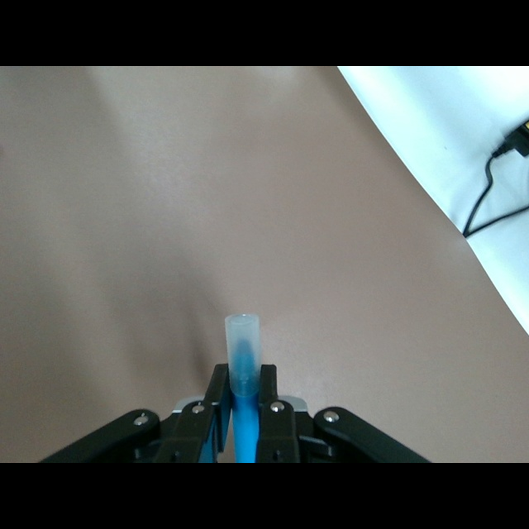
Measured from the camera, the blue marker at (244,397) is 14 centimeters away.
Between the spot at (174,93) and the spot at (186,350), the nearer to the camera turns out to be the spot at (186,350).
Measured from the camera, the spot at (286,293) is 38 centimeters away.
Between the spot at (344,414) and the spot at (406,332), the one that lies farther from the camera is the spot at (406,332).
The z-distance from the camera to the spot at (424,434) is 34 centimeters.
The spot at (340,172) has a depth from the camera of 43 centimeters.
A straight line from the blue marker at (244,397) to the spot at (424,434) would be 30 centimeters long.
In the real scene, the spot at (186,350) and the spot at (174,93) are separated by 35 centimeters, point to point.
